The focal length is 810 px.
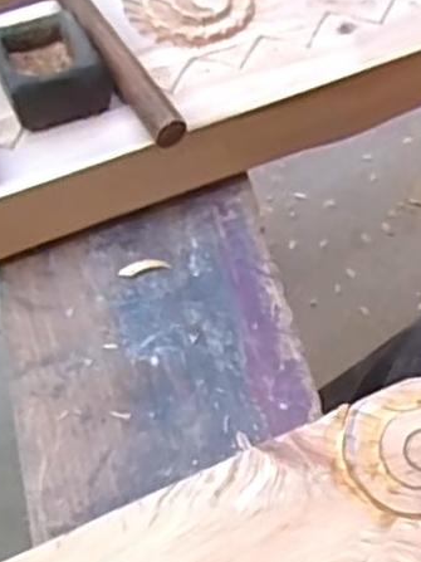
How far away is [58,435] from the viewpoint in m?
0.396

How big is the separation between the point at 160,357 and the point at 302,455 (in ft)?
0.381

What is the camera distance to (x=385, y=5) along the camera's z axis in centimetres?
48.2

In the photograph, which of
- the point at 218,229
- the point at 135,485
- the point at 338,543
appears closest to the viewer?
the point at 338,543

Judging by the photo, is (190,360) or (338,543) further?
(190,360)

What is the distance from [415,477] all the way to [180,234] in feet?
0.668

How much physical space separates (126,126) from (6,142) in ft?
0.196

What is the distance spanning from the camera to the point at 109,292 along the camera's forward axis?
443 millimetres

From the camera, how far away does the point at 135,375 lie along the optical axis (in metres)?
0.414

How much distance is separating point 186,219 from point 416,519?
0.226m

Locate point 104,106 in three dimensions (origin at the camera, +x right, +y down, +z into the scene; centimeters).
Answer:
(-5.2, -8.7, 43.7)

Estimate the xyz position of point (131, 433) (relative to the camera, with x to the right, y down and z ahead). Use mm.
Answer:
(-39, 75, 394)

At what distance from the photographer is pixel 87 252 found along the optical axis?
1.501 ft

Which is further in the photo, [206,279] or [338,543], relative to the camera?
[206,279]

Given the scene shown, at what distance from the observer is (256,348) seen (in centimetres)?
42.1

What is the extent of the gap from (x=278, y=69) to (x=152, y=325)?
0.154m

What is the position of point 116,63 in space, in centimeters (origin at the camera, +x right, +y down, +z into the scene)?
(-4.6, -10.7, 43.4)

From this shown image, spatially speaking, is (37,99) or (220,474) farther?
(37,99)

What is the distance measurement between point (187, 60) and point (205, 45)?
0.016 m

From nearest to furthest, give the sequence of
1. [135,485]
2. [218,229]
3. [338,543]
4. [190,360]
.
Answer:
[338,543] < [135,485] < [190,360] < [218,229]

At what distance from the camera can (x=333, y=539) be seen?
30.8cm

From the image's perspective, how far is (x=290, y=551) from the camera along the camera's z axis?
0.306 m

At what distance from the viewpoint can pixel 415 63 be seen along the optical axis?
47.4 cm
